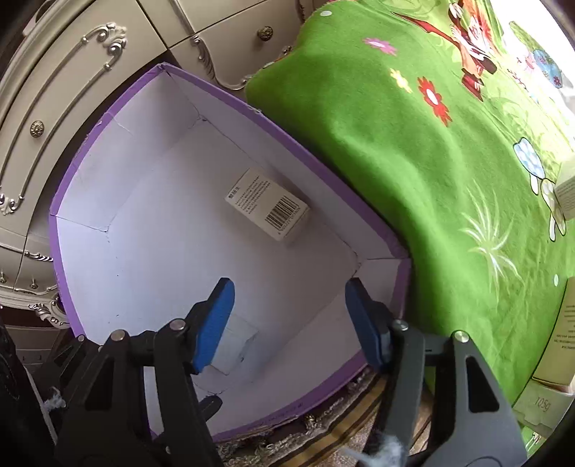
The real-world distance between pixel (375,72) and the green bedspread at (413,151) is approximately 5cm.
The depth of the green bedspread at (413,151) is 9cm.
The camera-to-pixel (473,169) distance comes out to 10cm.
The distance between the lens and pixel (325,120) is 9cm.
